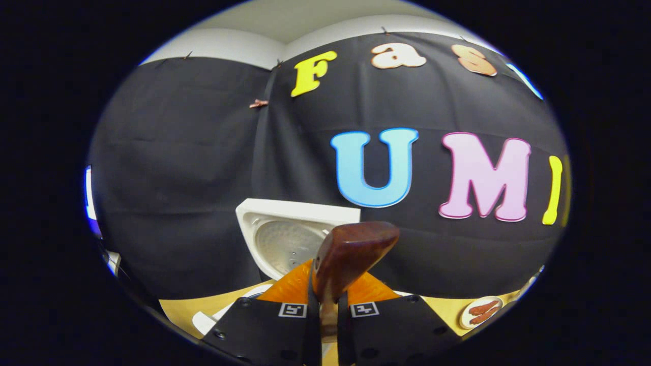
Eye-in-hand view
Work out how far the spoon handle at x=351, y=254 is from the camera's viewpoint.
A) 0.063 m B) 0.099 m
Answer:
A
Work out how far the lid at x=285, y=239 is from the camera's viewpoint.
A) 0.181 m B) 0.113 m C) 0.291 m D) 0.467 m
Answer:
C
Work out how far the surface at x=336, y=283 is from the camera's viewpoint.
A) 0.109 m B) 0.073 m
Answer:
B
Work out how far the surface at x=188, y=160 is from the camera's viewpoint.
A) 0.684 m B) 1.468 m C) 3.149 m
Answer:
A
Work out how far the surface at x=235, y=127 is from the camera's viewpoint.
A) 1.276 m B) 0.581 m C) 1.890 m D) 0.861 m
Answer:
D
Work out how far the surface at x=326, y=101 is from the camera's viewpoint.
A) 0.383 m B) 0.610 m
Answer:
B
